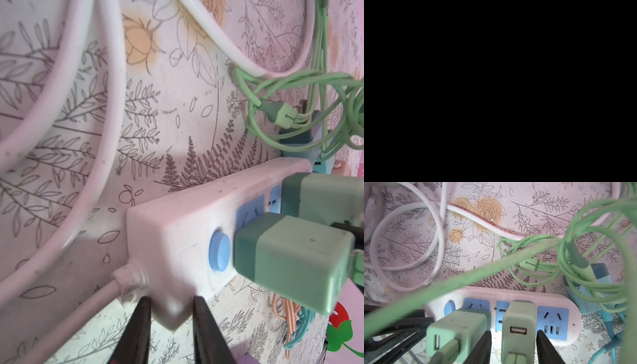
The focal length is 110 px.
Check the distance from my fingertips to the power strip at (576, 320). Report lengths in centimeters. Tell me briefly.
roughly 7.2cm
